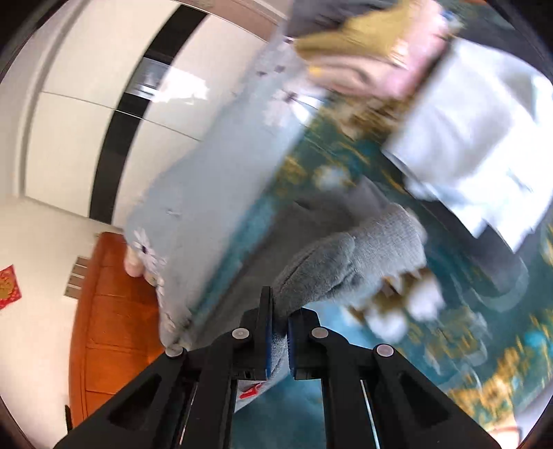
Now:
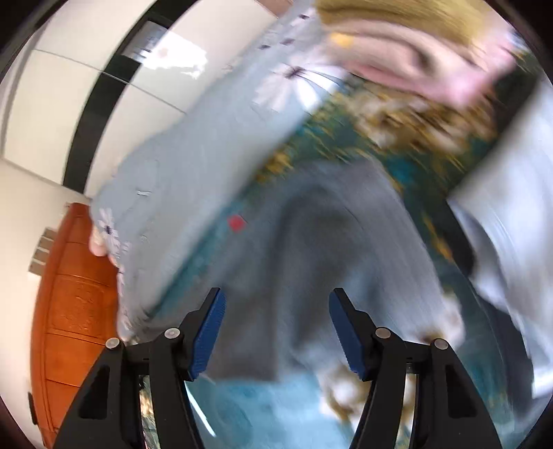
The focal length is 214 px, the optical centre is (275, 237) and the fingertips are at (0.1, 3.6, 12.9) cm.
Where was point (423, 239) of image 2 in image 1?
[388, 187]
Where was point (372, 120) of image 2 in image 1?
[347, 122]
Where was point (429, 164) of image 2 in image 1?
[384, 142]
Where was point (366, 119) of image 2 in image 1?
[343, 122]
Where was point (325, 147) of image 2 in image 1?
[319, 147]
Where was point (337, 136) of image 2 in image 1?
[326, 139]
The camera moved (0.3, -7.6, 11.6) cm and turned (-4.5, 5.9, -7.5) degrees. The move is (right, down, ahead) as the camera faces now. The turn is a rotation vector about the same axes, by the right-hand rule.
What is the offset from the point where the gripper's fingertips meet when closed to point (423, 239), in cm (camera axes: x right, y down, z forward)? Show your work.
In image 1: (388, 187)
Lens distortion: too large to triangulate
Depth by eye: about 16.0 cm
Right of the camera: about 13.5 cm
Down from the camera: about 0.1 cm
From the fingertips = (right, down, depth) - fingertips = (13.5, 0.1, 16.0) - (0.1, 3.6, 12.9) = (13.4, -3.5, 3.1) cm
Between the fingers? no
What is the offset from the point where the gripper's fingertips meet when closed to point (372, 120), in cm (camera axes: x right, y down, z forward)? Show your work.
In image 1: (347, 122)
Lens distortion: noticeable, but triangulation still works here
Corrected for the turn = (347, 122) rotated by (4.5, -5.9, 7.5) degrees = (341, 113)
Disparity in x = 341 - 372 = -31 px
Pixels from centre = 341 - 275 = 66 px
Depth = (focal length * move right - pixels from centre * move ahead) / disparity = (214 * 0.3 - 66 * 11.6) / (-31) = (64.2 - 765.6) / (-31) = -701.4 / (-31) = 22.6 cm
Right of the camera: about 12.7 cm
Down from the camera: about -15.3 cm
From the fingertips = (right, down, depth) - fingertips = (12.7, -15.3, 22.6) - (0.1, 3.6, 12.9) = (12.6, -18.9, 9.7) cm
Between the fingers? no
